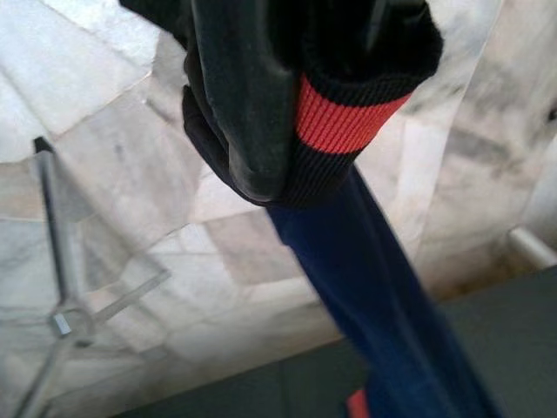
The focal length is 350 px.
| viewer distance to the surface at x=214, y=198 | 83.4 centimeters |
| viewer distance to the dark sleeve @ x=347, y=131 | 6.0 centimeters |
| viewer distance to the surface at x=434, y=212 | 97.2 centimeters |
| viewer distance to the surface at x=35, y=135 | 67.9 centimeters |
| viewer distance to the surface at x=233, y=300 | 102.1 centimeters |
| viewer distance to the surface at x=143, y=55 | 63.3 centimeters |
